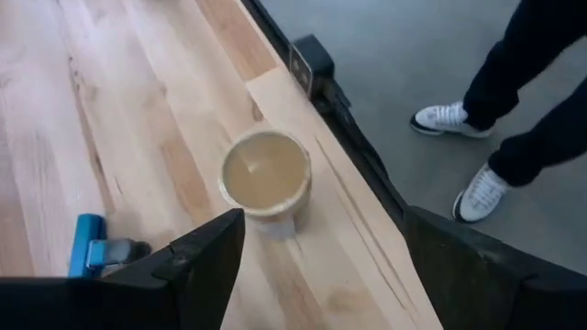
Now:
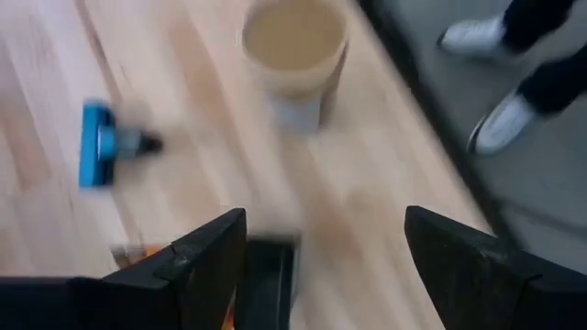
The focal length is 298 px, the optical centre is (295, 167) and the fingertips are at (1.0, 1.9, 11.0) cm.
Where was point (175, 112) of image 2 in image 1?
[164, 224]
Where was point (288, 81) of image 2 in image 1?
[265, 212]
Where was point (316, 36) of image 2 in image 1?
[286, 170]
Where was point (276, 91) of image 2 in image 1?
[257, 216]
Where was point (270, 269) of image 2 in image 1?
out of view
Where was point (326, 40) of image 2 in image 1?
[294, 174]
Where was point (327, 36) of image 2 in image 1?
[295, 170]
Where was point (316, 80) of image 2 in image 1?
[287, 207]
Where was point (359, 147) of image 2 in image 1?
[335, 246]
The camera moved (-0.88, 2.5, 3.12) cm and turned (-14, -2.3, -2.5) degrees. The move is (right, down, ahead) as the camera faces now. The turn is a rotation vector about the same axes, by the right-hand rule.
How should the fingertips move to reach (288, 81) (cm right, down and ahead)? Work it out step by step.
Match in image 1: (265, 212)
Lens distortion: small
Corrected for the turn = (265, 212) rotated by (14, 2.3, 2.5) degrees = (277, 138)
Parallax in y = 138 - 81 = 57 px
Pixels from centre = 138 - 167 = -29 px
Depth = (focal length · move down - pixels from centre · move ahead) / parallax = (298 · 2.5 - (-29) · 3.12) / 57 = (745 - (-90.48)) / 57 = 835.48 / 57 = 14.7 cm
Right of the camera = (x - centre x) · depth / focal length = (288 - 295) · 14.7 / 298 = -0.3 cm
Down from the camera = (y - centre y) · depth / focal length = (81 - 167) · 14.7 / 298 = -4.2 cm
From the fingertips = (right, down, depth) - fingertips = (-0.3, -4.2, 14.7) - (1.0, 1.9, 11.0) = (-1.3, -6.1, 3.7) cm
Would closing now pinch that exact spot? no
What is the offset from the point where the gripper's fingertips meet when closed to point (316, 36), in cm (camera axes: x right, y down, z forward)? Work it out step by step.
Match in image 1: (286, 170)
Lens distortion: small
Corrected for the turn = (286, 170) rotated by (14, 2.3, 2.5) degrees = (299, 96)
Parallax in y = 96 - 36 = 60 px
Pixels from centre = 96 - 167 = -71 px
Depth = (focal length · move down - pixels from centre · move ahead) / parallax = (298 · 2.5 - (-71) · 3.12) / 60 = (745 - (-221.52)) / 60 = 966.52 / 60 = 16.1 cm
Right of the camera = (x - centre x) · depth / focal length = (316 - 295) · 16.1 / 298 = 1.1 cm
Down from the camera = (y - centre y) · depth / focal length = (36 - 167) · 16.1 / 298 = -7.1 cm
From the fingertips = (right, down, depth) - fingertips = (1.1, -7.1, 16.1) - (1.0, 1.9, 11.0) = (0.1, -9.0, 5.1) cm
Would closing now pinch that exact spot? no
